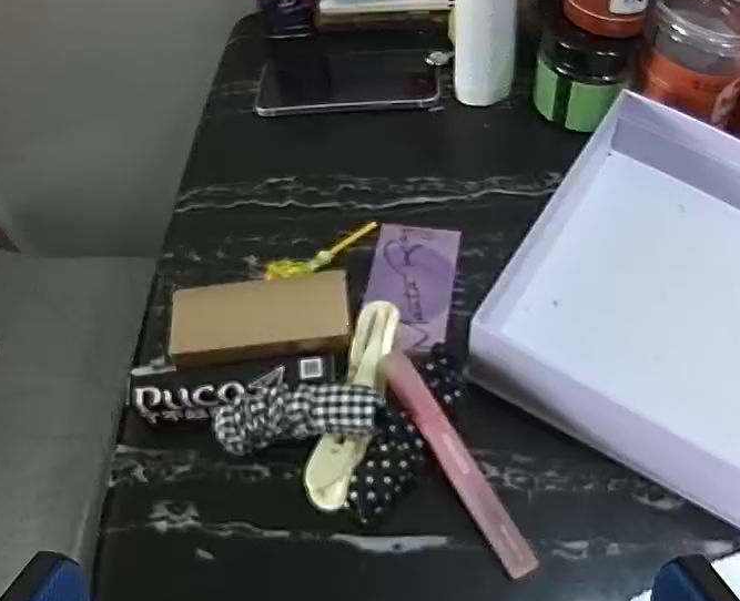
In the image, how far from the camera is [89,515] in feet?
2.105

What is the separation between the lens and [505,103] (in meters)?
0.508

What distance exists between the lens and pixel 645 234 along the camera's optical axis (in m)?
0.422

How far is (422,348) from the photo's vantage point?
0.375m

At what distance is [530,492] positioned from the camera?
338 mm

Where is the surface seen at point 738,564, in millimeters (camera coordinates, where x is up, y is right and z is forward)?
(-132, 190, 294)

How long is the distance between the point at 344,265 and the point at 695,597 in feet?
1.164

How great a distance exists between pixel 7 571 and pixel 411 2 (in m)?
0.679

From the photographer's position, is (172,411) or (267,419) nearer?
(267,419)

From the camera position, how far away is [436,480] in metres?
0.347

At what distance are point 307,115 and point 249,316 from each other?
212 mm

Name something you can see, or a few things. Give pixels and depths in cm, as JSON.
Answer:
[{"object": "checkered scrunchie", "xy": [292, 420], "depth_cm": 33.5}]

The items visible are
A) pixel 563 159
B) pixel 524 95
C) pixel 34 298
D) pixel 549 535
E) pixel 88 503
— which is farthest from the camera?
pixel 34 298

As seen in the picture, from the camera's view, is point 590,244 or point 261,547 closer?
point 261,547

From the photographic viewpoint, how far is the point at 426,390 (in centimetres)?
34.0

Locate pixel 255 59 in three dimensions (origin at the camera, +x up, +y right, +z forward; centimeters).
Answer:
(21.2, -9.9, 56.6)

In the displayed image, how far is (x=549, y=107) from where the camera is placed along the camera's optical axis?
477mm

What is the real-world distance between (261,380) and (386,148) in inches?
8.34
